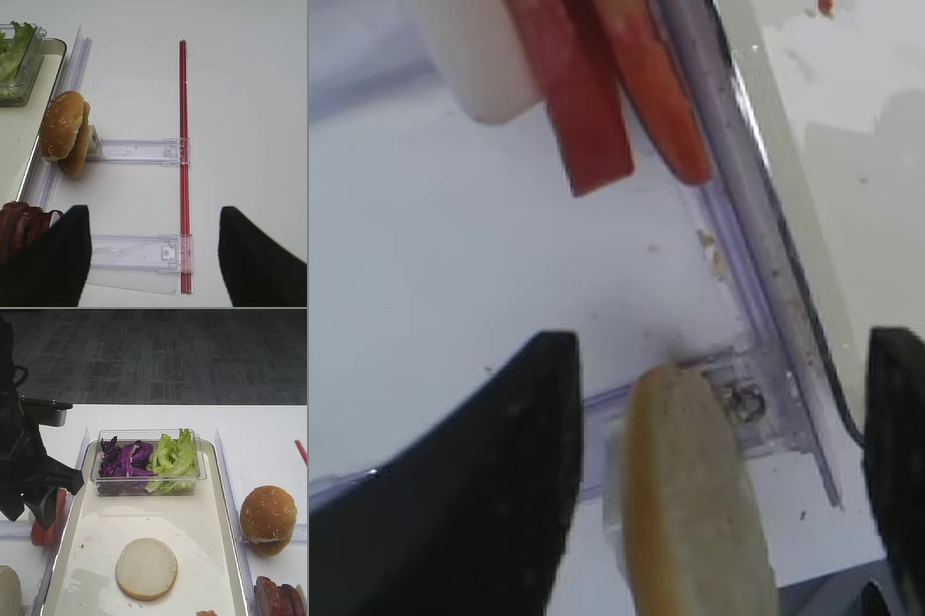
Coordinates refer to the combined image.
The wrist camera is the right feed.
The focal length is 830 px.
Along the gripper's pointing direction, how far is the fingertip plane from the tomato slices at 574,18 in mm? A rough figure will do. Digits only.
=> 43
how much do i slide the jaws over and up or down so they're lined up on the tomato slices at 574,18
[mm] A rough figure will do. Digits only. Use signs: + is right and down.
=> [-26, -47]
